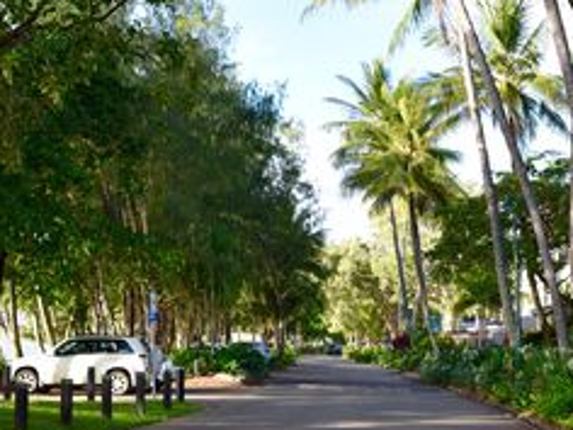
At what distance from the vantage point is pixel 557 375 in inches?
890

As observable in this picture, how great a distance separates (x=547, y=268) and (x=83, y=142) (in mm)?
10801

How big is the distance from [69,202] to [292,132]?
21.7 meters

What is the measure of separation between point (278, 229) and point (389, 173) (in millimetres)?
6829

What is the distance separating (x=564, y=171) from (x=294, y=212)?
11761 millimetres

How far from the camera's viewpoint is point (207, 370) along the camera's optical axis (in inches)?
1744

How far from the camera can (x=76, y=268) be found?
100 ft

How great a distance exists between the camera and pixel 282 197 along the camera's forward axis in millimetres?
49792

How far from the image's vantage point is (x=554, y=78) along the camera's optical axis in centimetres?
4001

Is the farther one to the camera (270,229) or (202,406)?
(270,229)

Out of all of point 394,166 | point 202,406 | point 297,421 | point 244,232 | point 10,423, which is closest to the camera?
point 10,423

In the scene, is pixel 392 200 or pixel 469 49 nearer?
pixel 469 49

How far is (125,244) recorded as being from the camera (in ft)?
94.9

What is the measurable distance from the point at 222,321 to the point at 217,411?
4455 cm

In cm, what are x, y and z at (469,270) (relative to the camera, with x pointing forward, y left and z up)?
(5438, -801, -244)

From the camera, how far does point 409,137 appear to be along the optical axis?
5263 cm

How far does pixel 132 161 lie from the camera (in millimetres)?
27052

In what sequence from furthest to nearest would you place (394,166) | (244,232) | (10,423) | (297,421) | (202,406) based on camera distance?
(394,166)
(244,232)
(202,406)
(297,421)
(10,423)

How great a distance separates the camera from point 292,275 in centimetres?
6436

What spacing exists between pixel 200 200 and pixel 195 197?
74 cm

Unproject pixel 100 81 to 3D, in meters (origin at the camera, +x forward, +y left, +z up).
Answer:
(25.30, 3.93, 2.83)

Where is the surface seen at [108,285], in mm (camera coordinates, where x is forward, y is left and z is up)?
(42532, 6324, -2496)
